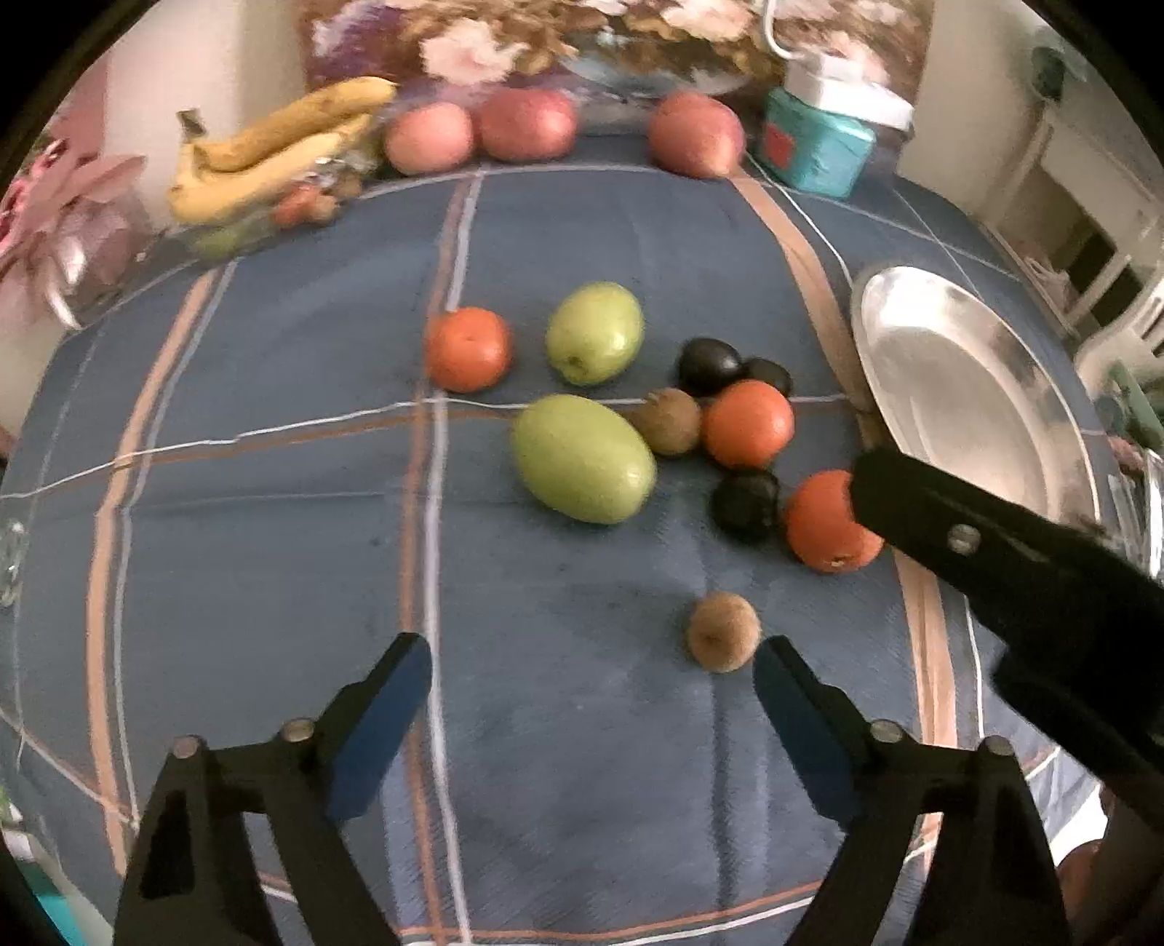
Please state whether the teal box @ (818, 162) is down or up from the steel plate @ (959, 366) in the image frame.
up
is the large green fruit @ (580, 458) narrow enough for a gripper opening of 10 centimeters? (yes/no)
Yes.
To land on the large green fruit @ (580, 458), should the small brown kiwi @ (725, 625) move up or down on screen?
up
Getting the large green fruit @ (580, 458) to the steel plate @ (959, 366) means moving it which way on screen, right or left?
right
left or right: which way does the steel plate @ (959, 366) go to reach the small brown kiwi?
left
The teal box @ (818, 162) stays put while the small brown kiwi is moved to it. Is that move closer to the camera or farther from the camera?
farther
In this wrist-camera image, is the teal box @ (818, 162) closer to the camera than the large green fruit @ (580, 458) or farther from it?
farther
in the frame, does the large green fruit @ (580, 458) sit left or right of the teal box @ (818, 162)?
left
